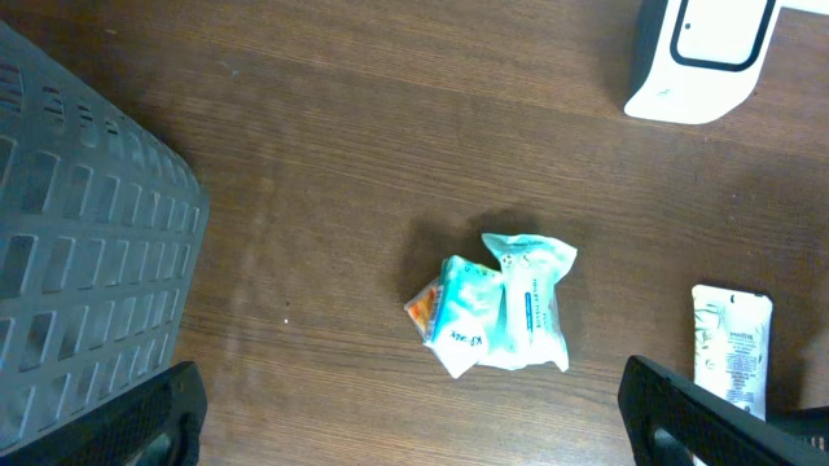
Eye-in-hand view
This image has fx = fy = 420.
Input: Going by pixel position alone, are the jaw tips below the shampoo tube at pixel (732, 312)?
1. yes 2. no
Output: 1
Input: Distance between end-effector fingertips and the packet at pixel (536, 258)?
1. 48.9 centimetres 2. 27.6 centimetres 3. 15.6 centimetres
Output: 2
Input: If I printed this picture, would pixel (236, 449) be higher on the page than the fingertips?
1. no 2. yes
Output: 1
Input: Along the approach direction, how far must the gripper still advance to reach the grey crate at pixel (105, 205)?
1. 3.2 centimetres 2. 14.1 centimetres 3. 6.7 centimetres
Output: 2
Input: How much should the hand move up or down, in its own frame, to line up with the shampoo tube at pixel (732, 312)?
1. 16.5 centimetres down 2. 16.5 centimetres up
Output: 1
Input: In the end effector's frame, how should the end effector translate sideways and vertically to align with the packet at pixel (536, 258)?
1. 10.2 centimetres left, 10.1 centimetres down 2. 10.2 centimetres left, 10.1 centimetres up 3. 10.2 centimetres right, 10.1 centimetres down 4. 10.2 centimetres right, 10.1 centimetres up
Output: 3
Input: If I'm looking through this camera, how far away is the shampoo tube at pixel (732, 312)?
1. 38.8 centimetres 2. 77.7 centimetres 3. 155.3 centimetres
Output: 1
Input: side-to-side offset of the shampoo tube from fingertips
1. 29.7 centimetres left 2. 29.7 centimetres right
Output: 2
